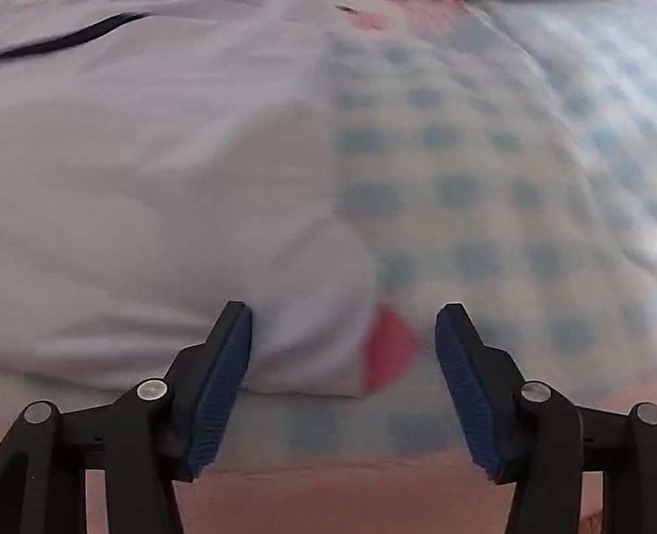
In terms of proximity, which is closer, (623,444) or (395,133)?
(623,444)

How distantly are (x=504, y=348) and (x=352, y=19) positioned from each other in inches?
9.06

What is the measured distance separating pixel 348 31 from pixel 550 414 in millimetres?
241

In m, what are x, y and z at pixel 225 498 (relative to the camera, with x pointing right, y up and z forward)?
(-0.029, -0.067, 0.100)

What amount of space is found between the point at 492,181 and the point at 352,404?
0.100 meters

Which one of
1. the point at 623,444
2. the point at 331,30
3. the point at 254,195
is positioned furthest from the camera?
the point at 331,30

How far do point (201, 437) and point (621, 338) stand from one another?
0.140 m

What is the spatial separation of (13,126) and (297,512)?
0.617 feet

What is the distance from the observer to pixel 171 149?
13.7cm

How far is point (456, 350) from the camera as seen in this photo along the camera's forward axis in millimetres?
96

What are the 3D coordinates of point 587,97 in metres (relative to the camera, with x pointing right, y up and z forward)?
(0.158, 0.097, 0.195)

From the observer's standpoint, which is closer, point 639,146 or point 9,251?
point 9,251

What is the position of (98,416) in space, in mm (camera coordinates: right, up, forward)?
(-48, -34, 73)

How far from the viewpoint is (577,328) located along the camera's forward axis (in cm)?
12.4

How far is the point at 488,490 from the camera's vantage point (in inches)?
4.00

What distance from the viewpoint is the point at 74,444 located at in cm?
6.5

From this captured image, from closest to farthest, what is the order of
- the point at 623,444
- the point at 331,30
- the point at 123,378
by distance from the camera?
the point at 623,444 → the point at 123,378 → the point at 331,30

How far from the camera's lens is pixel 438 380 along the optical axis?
11.8 centimetres

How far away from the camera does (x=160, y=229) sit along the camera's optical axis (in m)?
0.125

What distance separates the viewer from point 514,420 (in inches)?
2.81

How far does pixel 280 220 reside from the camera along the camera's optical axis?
130 mm

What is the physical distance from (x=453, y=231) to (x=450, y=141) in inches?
1.77

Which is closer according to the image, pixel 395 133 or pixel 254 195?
pixel 254 195
